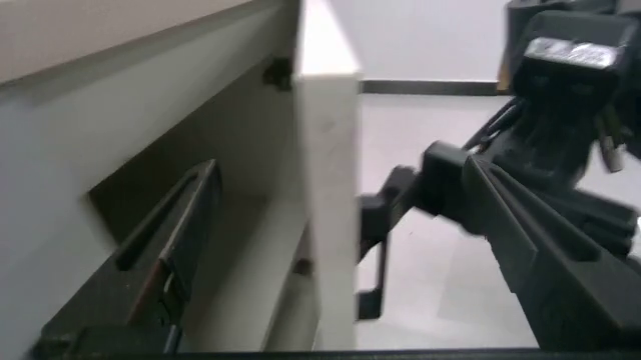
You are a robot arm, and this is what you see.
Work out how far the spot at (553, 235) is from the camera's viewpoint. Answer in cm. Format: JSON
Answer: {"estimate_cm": 8.5}
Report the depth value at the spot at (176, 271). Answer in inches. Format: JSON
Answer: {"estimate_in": 3.3}
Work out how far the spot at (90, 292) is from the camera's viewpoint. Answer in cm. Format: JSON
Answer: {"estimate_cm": 6.9}
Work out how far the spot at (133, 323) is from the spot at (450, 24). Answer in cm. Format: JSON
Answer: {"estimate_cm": 156.8}
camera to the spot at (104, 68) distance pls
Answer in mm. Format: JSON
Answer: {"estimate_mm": 139}
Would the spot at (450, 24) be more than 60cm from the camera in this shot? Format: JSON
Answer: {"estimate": true}
